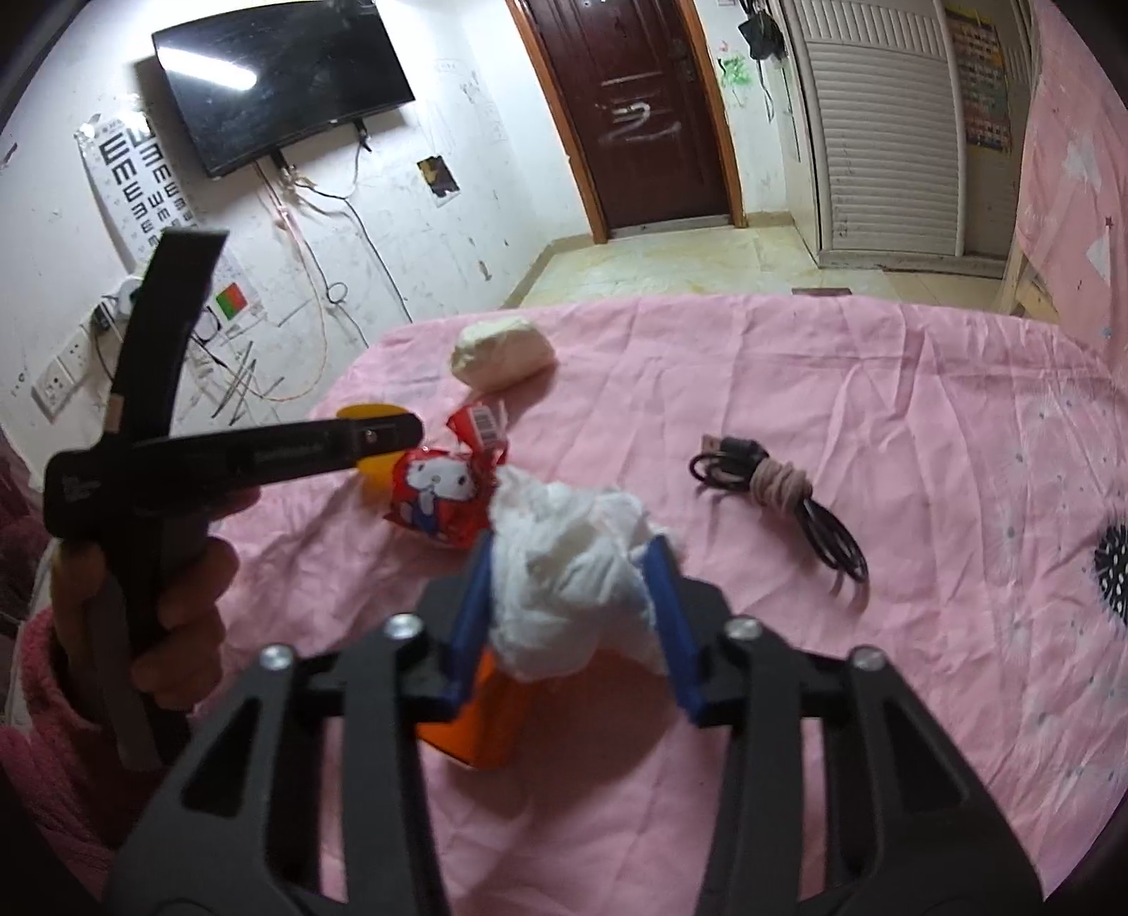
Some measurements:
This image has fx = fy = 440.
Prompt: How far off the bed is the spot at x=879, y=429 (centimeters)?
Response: 0.0

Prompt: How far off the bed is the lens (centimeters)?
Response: 13.3

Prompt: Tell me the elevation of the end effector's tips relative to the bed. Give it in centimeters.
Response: 2.0

